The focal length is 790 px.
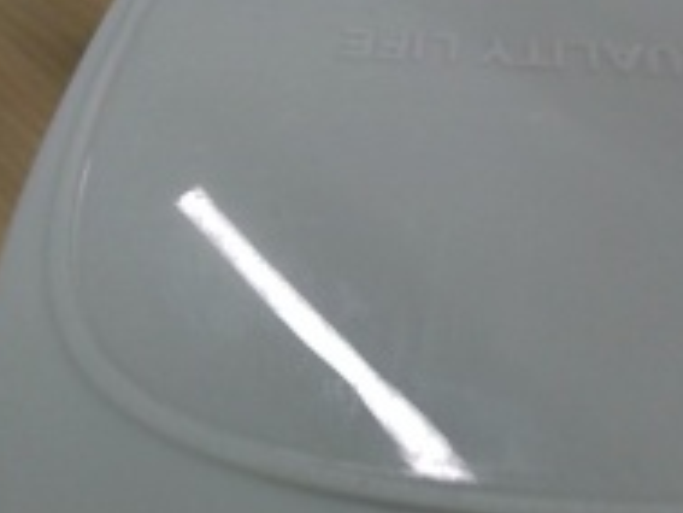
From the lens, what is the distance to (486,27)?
0.092m

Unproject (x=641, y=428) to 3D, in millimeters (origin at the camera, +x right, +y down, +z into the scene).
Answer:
(26, 15, 67)

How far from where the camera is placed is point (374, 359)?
0.239ft

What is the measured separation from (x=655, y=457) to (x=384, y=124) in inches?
1.73

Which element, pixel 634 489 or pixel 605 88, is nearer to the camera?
pixel 634 489

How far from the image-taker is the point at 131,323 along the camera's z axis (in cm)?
7.7

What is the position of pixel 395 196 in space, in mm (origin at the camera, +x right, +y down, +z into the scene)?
(6, -6, 82)

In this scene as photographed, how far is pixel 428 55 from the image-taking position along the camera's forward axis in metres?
0.091

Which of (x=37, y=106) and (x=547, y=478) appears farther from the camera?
(x=37, y=106)

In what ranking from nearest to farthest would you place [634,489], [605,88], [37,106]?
[634,489]
[605,88]
[37,106]

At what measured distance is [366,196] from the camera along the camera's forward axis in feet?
0.268

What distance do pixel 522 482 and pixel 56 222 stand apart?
0.169ft

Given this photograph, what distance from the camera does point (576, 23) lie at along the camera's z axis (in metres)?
0.091

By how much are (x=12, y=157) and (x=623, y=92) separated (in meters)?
0.209

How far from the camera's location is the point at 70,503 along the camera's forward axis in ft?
0.230

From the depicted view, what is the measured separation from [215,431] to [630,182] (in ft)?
0.157

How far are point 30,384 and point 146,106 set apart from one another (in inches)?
1.25

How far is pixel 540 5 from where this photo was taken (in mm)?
94

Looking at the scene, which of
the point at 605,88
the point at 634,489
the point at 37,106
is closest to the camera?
the point at 634,489

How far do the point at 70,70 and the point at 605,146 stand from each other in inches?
8.83

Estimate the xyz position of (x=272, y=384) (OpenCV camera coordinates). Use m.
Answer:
(-0.006, 0.011, 0.072)

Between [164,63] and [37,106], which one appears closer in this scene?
[164,63]

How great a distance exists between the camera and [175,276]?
0.258 feet
